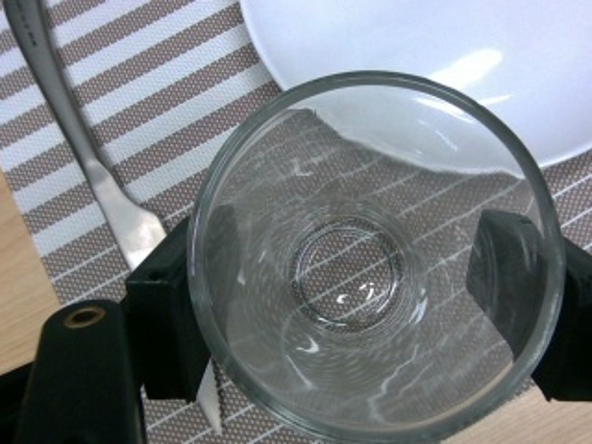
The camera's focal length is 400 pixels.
### Checking: how far is the surface at (128, 34) from my camera right now?
It's about 199 millimeters away.

### Checking: how far is the metal utensil at pixel (76, 130) from my camera right now?
Maybe 192 millimeters.

### please estimate depth for the surface at (531, 115)
Around 166 millimeters.

### depth from camera for the surface at (555, 26)
The depth is 174 millimeters.

### From this vantage point, how far off is the surface at (518, 132)?
Roughly 164 millimeters from the viewpoint.

### Which object, the surface at (448, 67) or the surface at (98, 317), has more distance to the camera?
The surface at (448, 67) is further.

### What distance separates the surface at (309, 234) from the camera?
That's 166 millimeters.

### What's the length of the vector from the surface at (518, 132) to the metal utensil at pixel (76, 130)?
198 millimeters or so.

